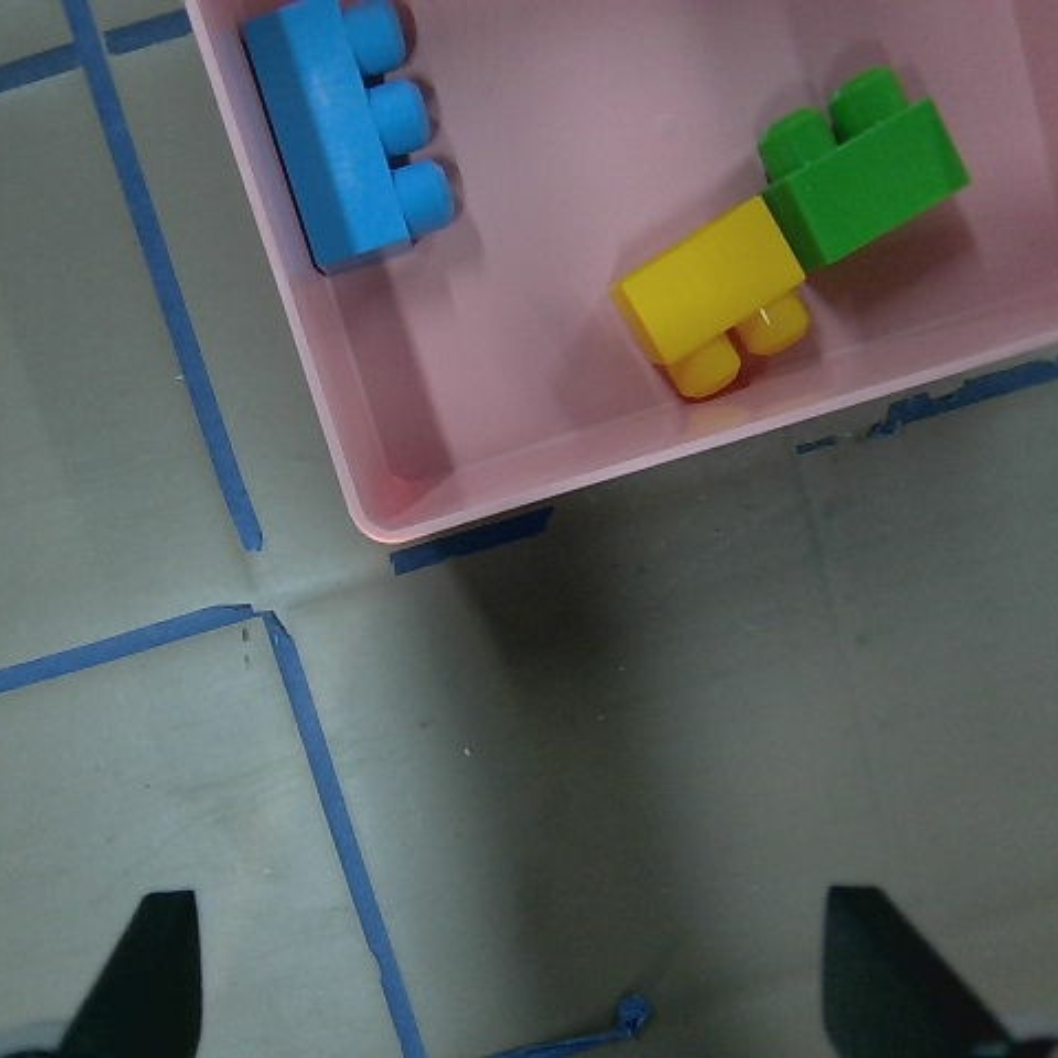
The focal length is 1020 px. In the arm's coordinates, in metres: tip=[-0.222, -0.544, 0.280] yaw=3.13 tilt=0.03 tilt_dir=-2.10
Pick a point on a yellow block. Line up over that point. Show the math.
Yellow block: pixel (728, 281)
Spot straight below the gripper: (460, 608)
Offset right in the picture: about 0.105 m
Offset up in the picture: about 0.133 m
Picture right, in the arm's axes = (cos(yaw), sin(yaw)) = (cos(3.13), sin(3.13)) = (-1.000, 0.012)
Picture up, in the arm's axes = (-sin(yaw), cos(yaw)) = (-0.012, -1.000)
Move = offset right * picture right + offset up * picture up = 0.105 * (-1.000, 0.012) + 0.133 * (-0.012, -1.000) = (-0.107, -0.132) m
New position = tip + move = (-0.222, -0.544) + (-0.107, -0.132) = (-0.329, -0.676) m
Distance to move = sqrt((-0.107)^2 + (-0.132)^2) = 0.170 m
Lined up to begin with (within 0.02 m)? 0.170 >= 0.02, so no
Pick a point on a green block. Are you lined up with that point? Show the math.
Green block: pixel (851, 181)
Spot straight below the gripper: (460, 608)
Offset right in the picture: about 0.152 m
Offset up in the picture: about 0.170 m
Picture right, in the arm's axes = (cos(yaw), sin(yaw)) = (cos(3.13), sin(3.13)) = (-1.000, 0.012)
Picture up, in the arm's axes = (-sin(yaw), cos(yaw)) = (-0.012, -1.000)
Move = offset right * picture right + offset up * picture up = 0.152 * (-1.000, 0.012) + 0.170 * (-0.012, -1.000) = (-0.154, -0.168) m
New position = tip + move = (-0.222, -0.544) + (-0.154, -0.168) = (-0.376, -0.712) m
Distance to move = sqrt((-0.154)^2 + (-0.168)^2) = 0.228 m
Lined up (within 0.02 m)? 0.228 >= 0.02, so no
